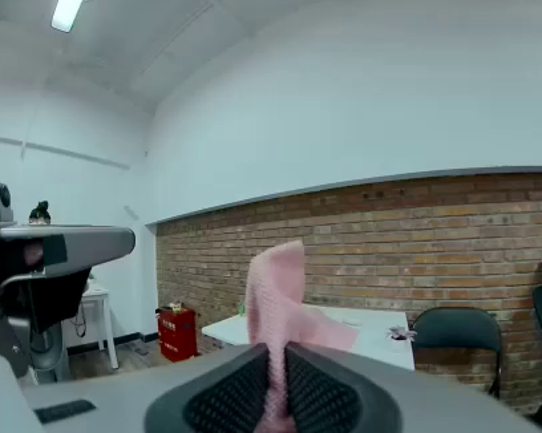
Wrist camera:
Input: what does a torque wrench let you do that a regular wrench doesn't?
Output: it lets you tighten a bolt to a specific torque so it's not too loose or too tight.
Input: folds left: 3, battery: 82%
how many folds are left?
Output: 3 folds
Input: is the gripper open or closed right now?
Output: mostly closed, pinching the cloth
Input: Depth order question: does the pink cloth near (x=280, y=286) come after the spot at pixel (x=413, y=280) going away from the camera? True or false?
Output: False.
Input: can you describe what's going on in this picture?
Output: a wrist camera looks out over a room with a white upper wall and a brick lower wall, with a pink textured cloth held up in front. behind it there's a white table, a dark folding chair and a red box on the floor. part of a grey and black machine shows on the left.
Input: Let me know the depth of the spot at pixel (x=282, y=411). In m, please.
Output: 0.08 m.
